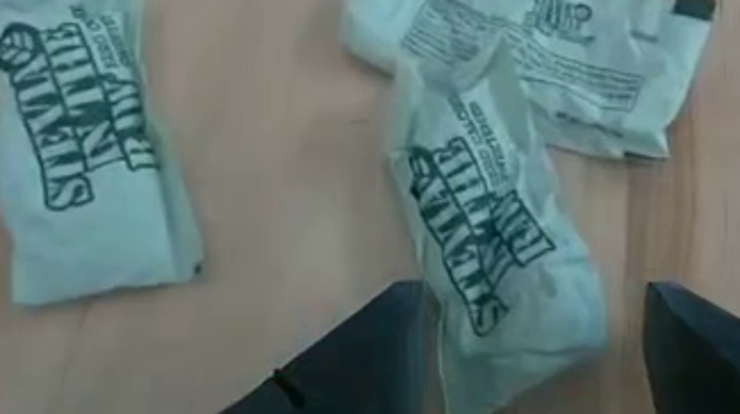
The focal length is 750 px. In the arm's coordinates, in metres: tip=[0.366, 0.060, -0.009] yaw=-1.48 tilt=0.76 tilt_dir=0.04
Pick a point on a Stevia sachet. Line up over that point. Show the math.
Stevia sachet: pixel (490, 255)
Where the gripper would land: (553, 321)
Gap right in the image ≈ -0.009 m
Gap up in the image ≈ 0.009 m
Image right, in the arm's axes = (cos(yaw), sin(yaw)) = (cos(-1.48), sin(-1.48)) = (0.091, -0.996)
Image up, in the arm's axes = (-sin(yaw), cos(yaw)) = (0.996, 0.091)
Move = gap right * image right + gap up * image up = -0.009 * (0.091, -0.996) + 0.009 * (0.996, 0.091) = (0.008, 0.010) m
Goal = tip + move = (0.366, 0.060) + (0.008, 0.010) = (0.374, 0.070) m
Length of the move = sqrt(0.008^2 + 0.010^2) = 0.013 m
Lined up before the move (within 0.02 m)? 0.013 < 0.02, so yes
